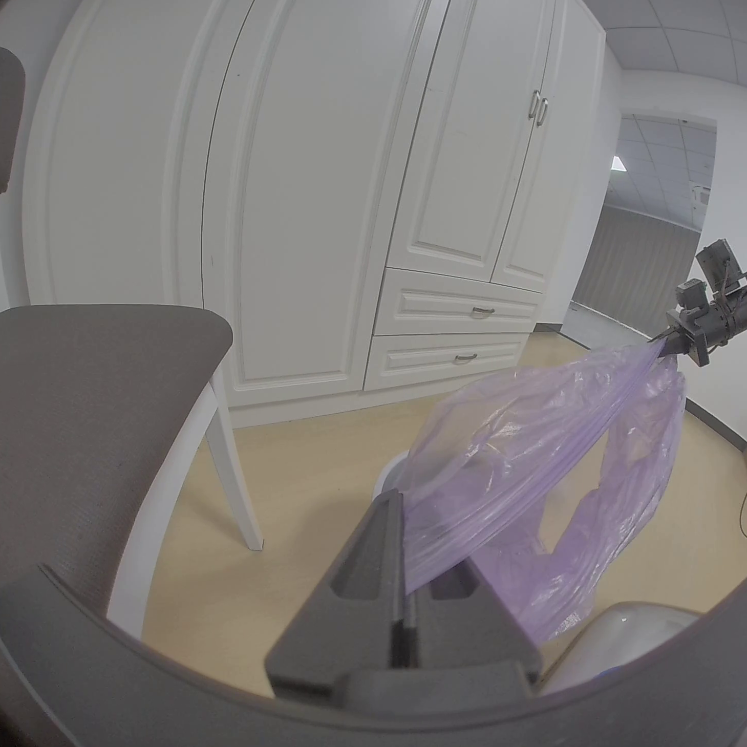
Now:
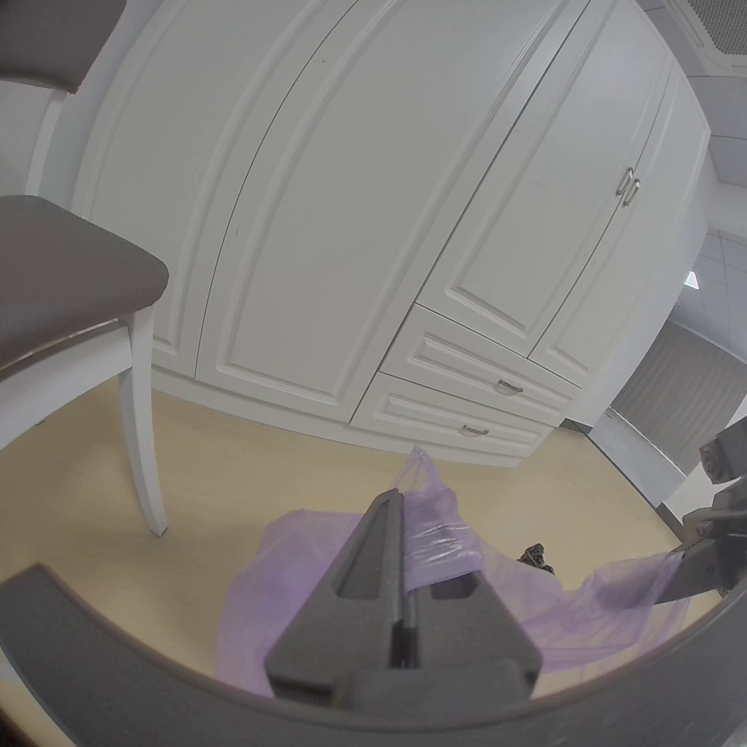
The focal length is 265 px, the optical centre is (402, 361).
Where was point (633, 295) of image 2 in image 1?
[565, 200]
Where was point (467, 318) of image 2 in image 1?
[432, 266]
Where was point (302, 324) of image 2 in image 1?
[297, 320]
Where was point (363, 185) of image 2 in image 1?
[312, 180]
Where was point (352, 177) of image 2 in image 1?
[300, 177]
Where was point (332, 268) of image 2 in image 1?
[308, 262]
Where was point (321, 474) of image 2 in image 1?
[359, 440]
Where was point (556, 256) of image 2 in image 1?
[490, 188]
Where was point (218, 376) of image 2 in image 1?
[238, 395]
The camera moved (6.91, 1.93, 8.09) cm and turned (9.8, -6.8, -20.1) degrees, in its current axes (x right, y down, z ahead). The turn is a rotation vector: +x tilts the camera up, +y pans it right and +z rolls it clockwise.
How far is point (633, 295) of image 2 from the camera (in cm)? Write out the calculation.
Match in image 1: (565, 200)
Lens distortion: too large to triangulate
Depth ~ 74.0 cm
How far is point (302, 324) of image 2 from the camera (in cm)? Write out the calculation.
Match in image 1: (297, 320)
Lens distortion: small
Corrected for the turn = (297, 320) rotated by (-9.8, 6.8, 20.1) degrees = (345, 339)
Disparity in x = 345 - 302 = 43 px
Pixels from centre = 345 - 402 = -57 px
Depth = (focal length * move right - pixels from centre * move ahead) / disparity = (265 * 6.91 - (-57) * 8.09) / 43 = (1831.15 - (-461.13)) / 43 = 2292.28 / 43 = 53.3 cm
